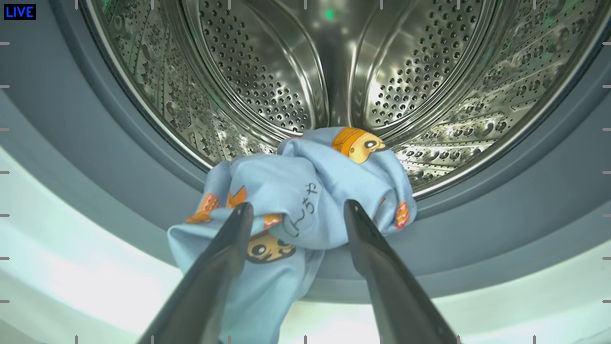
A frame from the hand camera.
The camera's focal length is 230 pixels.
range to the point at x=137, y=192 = 13.6 centimetres
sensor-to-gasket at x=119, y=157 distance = 13.7 centimetres
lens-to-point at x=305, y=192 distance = 13.1 centimetres
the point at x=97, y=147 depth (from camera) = 12.7 centimetres
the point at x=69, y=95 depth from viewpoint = 11.7 centimetres
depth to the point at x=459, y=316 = 13.6 centimetres
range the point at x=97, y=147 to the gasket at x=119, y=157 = 1.3 centimetres
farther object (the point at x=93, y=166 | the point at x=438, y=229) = the point at x=438, y=229
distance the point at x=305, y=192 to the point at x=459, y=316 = 11.9 centimetres
